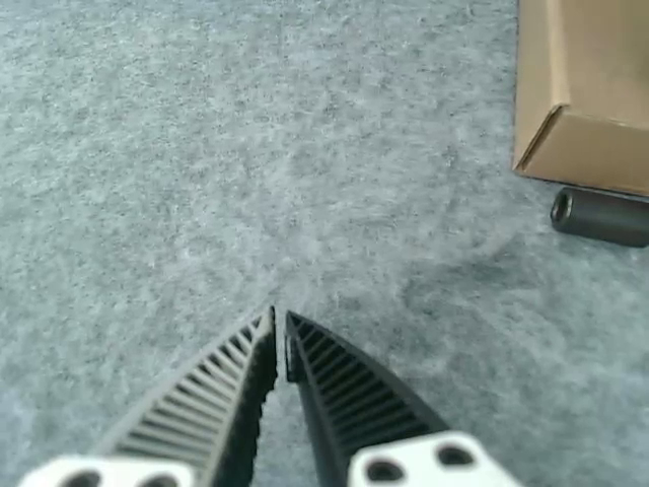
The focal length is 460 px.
1. Please report the distance between the lens and the spot at pixel (x=579, y=304).
The spot at pixel (x=579, y=304) appears at a camera distance of 18.0 centimeters.
2. Please report the distance between the lens and the spot at pixel (x=60, y=433).
The spot at pixel (x=60, y=433) appears at a camera distance of 16.8 centimeters.
3. Please report the distance between the lens and the spot at pixel (x=434, y=322).
The spot at pixel (x=434, y=322) appears at a camera distance of 18.1 centimeters.
4. Please report the distance between the lens and the spot at pixel (x=190, y=92).
The spot at pixel (x=190, y=92) appears at a camera distance of 24.1 centimeters.
5. Please report the distance between the lens and the spot at pixel (x=242, y=190).
The spot at pixel (x=242, y=190) appears at a camera distance of 21.2 centimeters.
